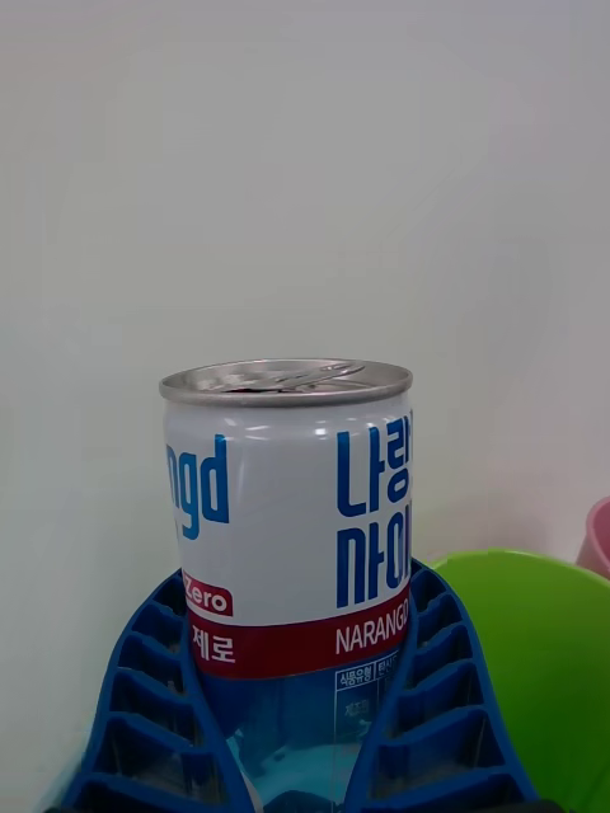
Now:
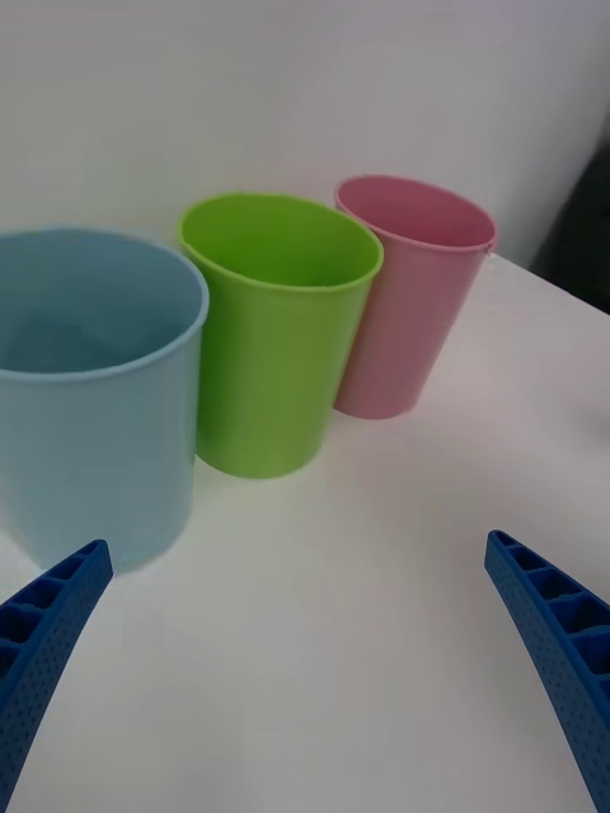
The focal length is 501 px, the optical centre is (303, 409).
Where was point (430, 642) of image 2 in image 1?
out of view
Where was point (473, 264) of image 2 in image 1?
out of view
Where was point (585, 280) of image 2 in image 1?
out of view
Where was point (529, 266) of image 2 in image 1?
out of view
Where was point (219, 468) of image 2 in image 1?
out of view
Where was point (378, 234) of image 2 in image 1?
out of view
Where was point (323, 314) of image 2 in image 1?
out of view
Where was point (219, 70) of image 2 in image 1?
[426, 390]
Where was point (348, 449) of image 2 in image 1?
out of view
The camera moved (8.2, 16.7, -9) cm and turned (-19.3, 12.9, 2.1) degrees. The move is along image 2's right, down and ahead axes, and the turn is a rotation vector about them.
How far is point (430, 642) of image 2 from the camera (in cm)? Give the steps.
In image 1: out of view, so can't triangulate
Estimated depth ≈ 40.6 cm
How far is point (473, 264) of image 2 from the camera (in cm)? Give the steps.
In image 1: out of view, so can't triangulate
Estimated depth ≈ 45.8 cm
